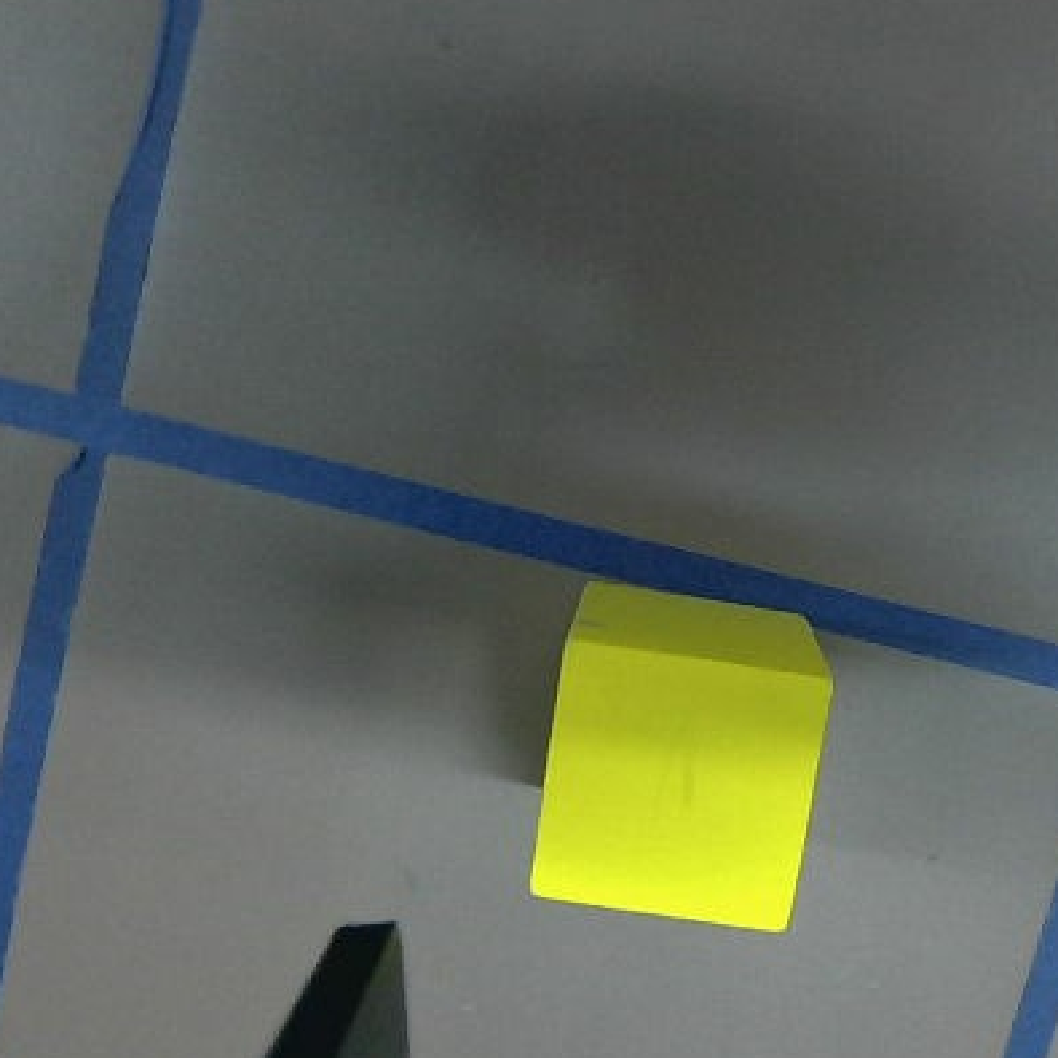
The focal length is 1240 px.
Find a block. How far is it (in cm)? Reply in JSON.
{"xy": [684, 756], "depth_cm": 20.9}
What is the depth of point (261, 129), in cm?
24.8
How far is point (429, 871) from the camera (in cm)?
26.8
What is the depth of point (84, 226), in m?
0.25
